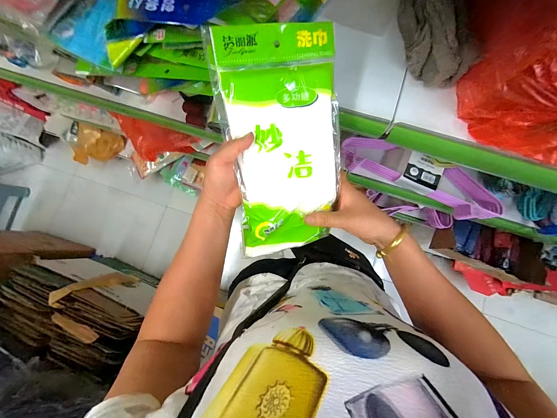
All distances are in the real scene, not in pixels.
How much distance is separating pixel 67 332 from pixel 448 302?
1.096 m

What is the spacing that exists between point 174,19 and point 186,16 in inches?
0.69

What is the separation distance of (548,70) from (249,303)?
1.506 ft

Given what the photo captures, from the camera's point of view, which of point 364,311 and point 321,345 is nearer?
point 321,345

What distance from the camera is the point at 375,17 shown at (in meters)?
0.433

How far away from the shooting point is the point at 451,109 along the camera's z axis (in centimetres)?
40.5

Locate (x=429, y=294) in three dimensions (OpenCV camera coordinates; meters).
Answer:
(0.188, 0.107, 0.303)

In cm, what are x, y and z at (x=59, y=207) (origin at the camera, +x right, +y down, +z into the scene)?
(-145.2, -1.2, 161.3)

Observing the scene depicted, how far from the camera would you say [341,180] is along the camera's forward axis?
1.144 feet

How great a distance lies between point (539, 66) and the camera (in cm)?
27.5

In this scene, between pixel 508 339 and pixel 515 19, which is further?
pixel 508 339

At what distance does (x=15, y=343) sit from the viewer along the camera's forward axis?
76.5 centimetres

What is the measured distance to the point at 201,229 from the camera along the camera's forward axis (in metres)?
0.333

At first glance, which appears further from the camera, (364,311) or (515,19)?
(515,19)

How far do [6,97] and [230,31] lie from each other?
1562mm

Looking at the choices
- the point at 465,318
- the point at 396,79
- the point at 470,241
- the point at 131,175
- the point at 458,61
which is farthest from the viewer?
the point at 131,175

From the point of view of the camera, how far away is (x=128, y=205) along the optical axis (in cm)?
142.1

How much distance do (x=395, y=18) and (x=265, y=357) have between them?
1.813 feet

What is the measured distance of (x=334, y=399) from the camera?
15.6 centimetres

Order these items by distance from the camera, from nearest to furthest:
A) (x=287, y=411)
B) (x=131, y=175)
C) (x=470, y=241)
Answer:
(x=287, y=411) < (x=470, y=241) < (x=131, y=175)

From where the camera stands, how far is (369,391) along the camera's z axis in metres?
0.160

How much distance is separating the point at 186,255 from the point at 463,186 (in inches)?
27.76

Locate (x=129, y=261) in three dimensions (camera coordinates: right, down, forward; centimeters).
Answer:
(-88.8, 31.0, 144.6)
